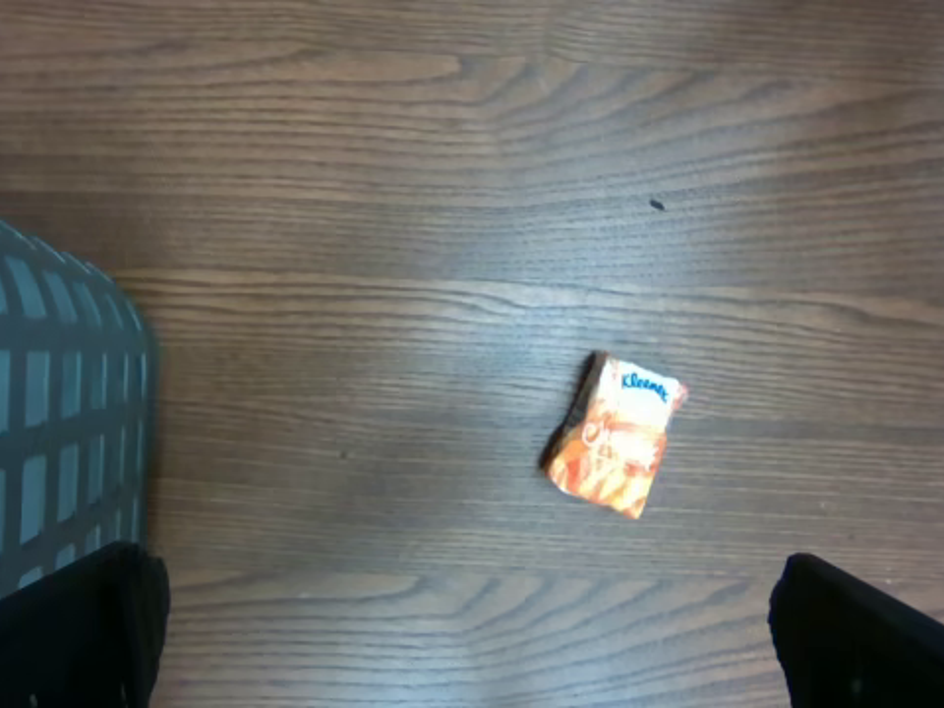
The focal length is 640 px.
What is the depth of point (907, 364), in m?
0.361
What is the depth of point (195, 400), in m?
0.346
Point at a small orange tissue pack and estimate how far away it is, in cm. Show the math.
Position in the image: (608, 449)
Endpoints: (589, 499), (641, 367)
Size in the image = √((641 - 589)² + (499 - 367)²) = 142 px
True size ≈ 7.2 cm
Distance from the camera = focal length · true size / size in the image = 640 · 7.2 / 142 = 32.5 cm
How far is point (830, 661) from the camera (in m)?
0.081
